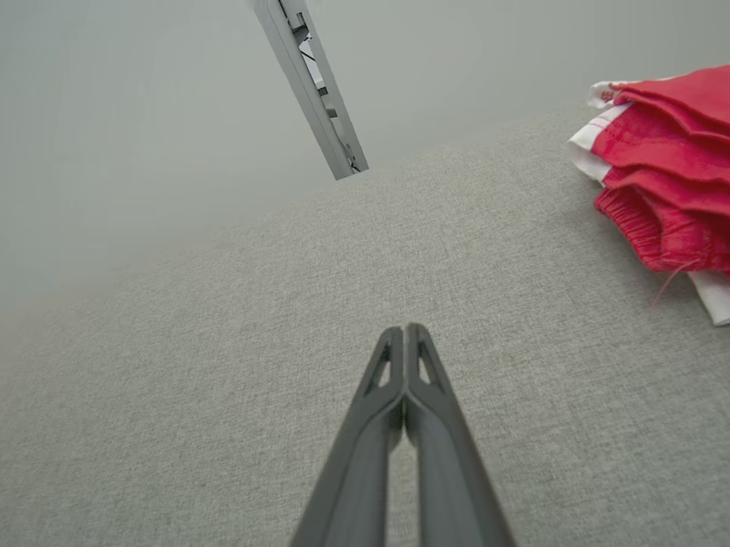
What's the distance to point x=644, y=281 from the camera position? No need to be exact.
Depth: 6 inches.
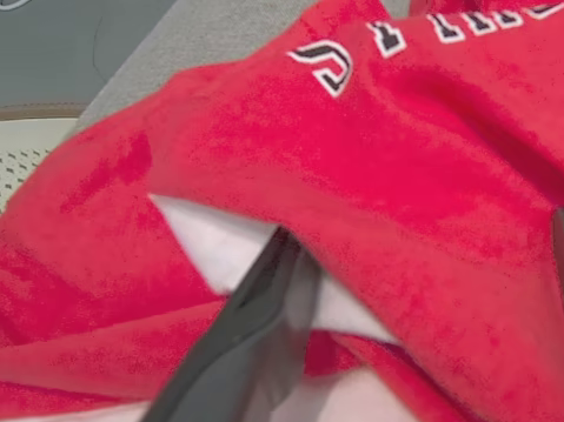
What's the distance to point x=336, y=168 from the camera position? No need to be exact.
Depth: 4 inches.
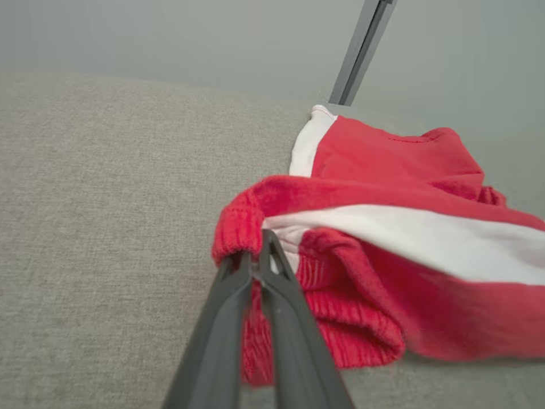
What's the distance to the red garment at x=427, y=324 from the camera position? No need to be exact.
Depth: 5 inches.
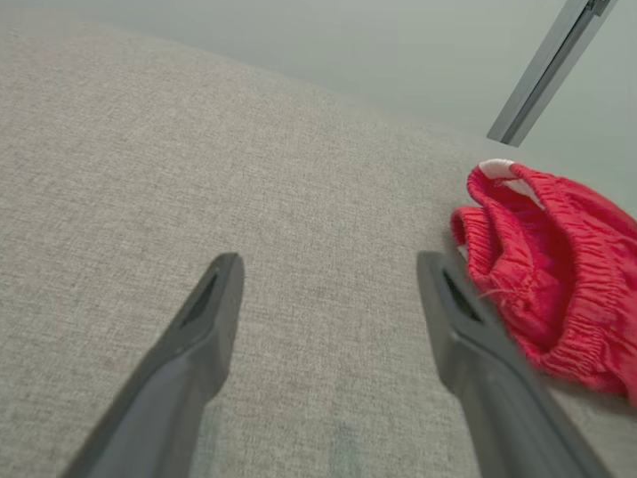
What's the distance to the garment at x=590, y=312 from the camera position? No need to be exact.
Depth: 7 inches.
